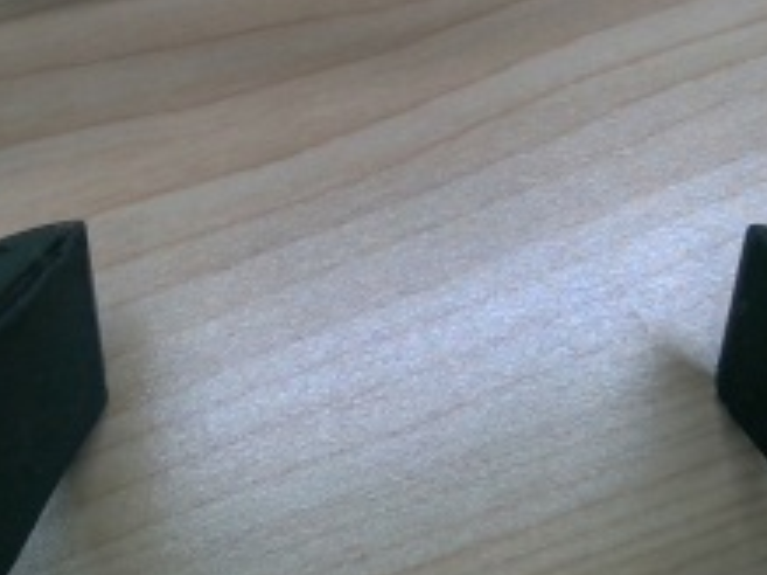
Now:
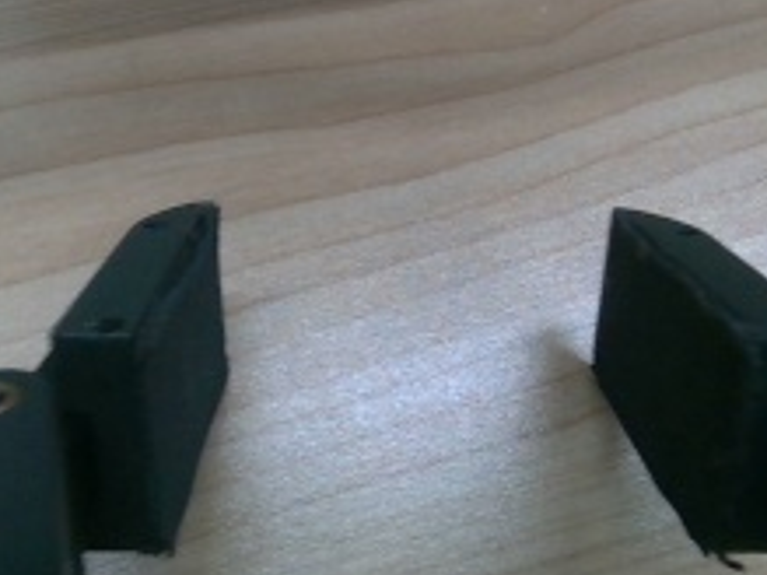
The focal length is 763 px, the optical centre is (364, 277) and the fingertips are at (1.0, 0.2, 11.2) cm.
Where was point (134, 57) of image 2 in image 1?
out of view
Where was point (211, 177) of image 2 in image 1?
[57, 176]
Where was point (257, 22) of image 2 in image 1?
[109, 2]
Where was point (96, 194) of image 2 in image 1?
out of view
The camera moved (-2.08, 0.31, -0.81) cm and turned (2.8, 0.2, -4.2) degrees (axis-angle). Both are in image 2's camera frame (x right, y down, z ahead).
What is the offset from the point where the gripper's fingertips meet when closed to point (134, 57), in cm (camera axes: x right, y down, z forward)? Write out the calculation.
In image 1: out of view, so can't triangulate
Depth by eye ≈ 13.3 cm
Right of the camera = (x - centre x) × depth / focal length = (134 - 364) × 13.3 / 763 = -4.0 cm
Down from the camera = (y - centre y) × depth / focal length = (57 - 277) × 13.3 / 763 = -3.8 cm
From the fingertips = (right, down, depth) - fingertips = (-4.0, -3.8, 13.3) - (1.0, 0.2, 11.2) = (-5.0, -4.0, 2.1) cm
Is that point where the fingertips would close? no
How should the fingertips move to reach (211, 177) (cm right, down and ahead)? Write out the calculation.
In image 1: (57, 176)
Lens distortion: small
Corrected for the turn = (57, 176) rotated by (-2.8, -0.2, 4.2) degrees = (63, 191)
Disparity in x = 63 - 211 = -148 px
Pixels from centre = 63 - 364 = -301 px
Depth = (focal length × move right - pixels from centre × move ahead) / disparity = (763 × (-2.08) - (-301) × (-0.81)) / (-148) = (-1587.04 - 243.81) / (-148) = -1830.85 / (-148) = 12.4 cm
Right of the camera = (x - centre x) × depth / focal length = (211 - 364) × 12.4 / 763 = -2.5 cm
Down from the camera = (y - centre y) × depth / focal length = (177 - 277) × 12.4 / 763 = -1.6 cm
From the fingertips = (right, down, depth) - fingertips = (-2.5, -1.6, 12.4) - (1.0, 0.2, 11.2) = (-3.5, -1.8, 1.2) cm
Is that point where the fingertips would close? no
